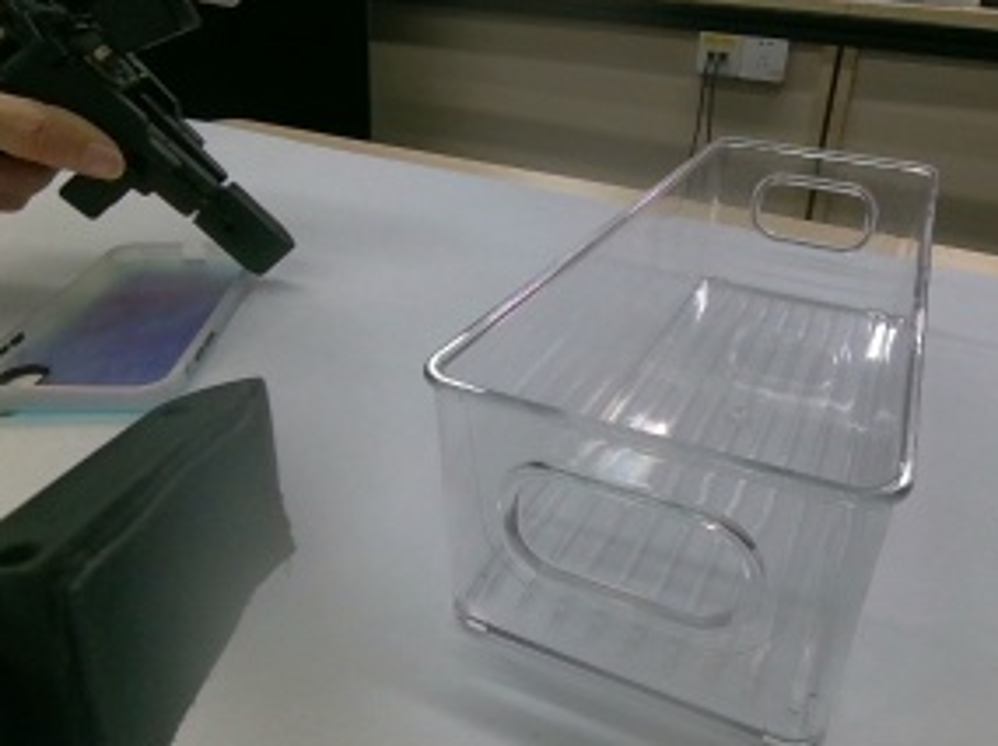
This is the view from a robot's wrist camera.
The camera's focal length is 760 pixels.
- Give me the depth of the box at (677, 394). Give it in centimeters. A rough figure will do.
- 29 cm
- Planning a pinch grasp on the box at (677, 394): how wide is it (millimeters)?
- 100 mm
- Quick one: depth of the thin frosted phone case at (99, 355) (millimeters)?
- 301 mm
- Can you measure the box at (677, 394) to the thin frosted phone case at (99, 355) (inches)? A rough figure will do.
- 9 in
